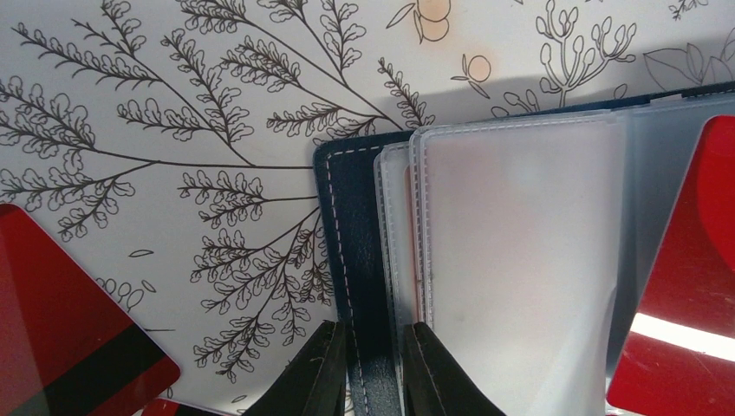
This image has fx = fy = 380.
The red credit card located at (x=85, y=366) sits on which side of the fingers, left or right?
left
